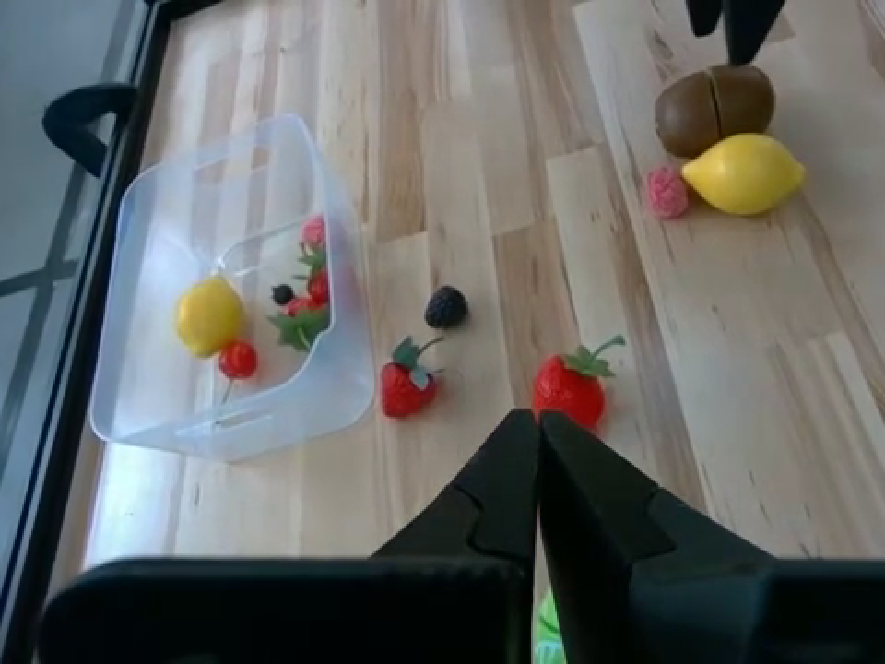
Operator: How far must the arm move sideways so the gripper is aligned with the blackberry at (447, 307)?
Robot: left 3.7cm
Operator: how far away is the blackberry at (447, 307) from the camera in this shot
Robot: 34.9cm
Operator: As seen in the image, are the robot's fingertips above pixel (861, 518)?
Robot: yes
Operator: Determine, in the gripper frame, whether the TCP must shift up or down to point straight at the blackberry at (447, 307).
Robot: down
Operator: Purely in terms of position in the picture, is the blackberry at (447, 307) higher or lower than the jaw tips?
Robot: higher
